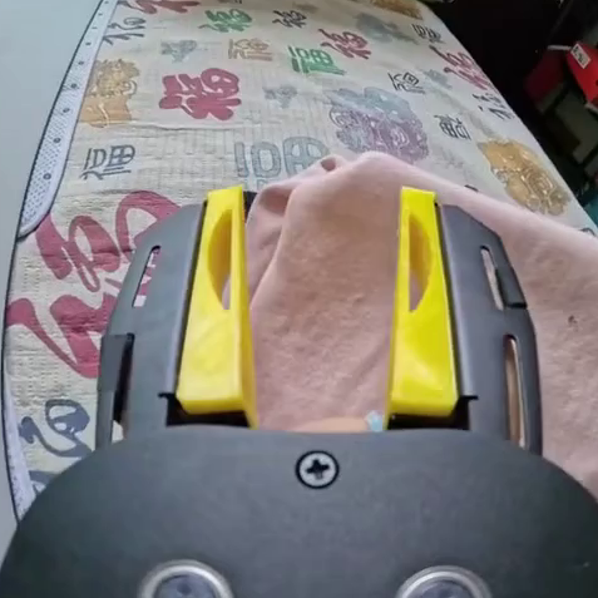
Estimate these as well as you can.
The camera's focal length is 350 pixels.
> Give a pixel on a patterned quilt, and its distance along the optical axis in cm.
x=272, y=89, 76 centimeters
